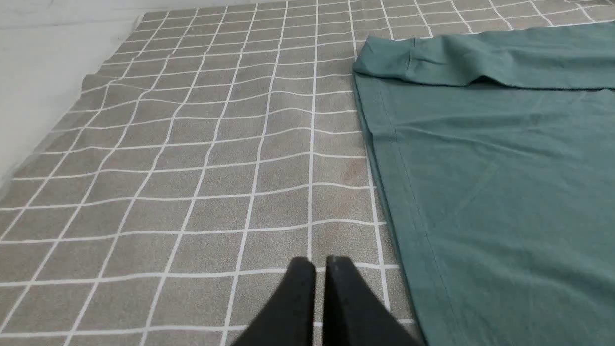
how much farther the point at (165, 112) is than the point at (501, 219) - 16.9 centimeters
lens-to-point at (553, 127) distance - 37.4 centimeters
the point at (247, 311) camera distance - 27.0 centimeters
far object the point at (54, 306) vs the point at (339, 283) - the point at (54, 306)
